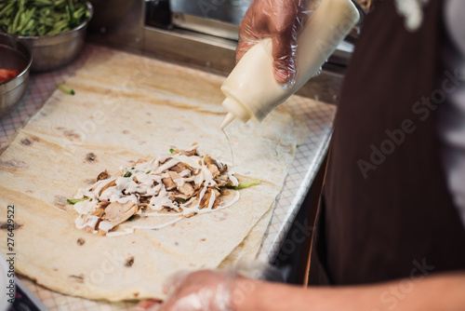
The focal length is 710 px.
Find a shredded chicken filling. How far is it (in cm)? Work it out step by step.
Position in the image: (154, 191)
Endpoints: (76, 209), (232, 174)
Apparent span = sqrt((232 - 76)^2 + (209 - 174)^2) = 160 px
Physical span ≈ 20.0 cm
Distance = focal length * physical span / apparent span = 710 * 20.0 / 160 = 88.8 cm
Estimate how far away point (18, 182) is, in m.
0.89
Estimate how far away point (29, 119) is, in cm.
98.4
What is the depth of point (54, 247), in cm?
81.8
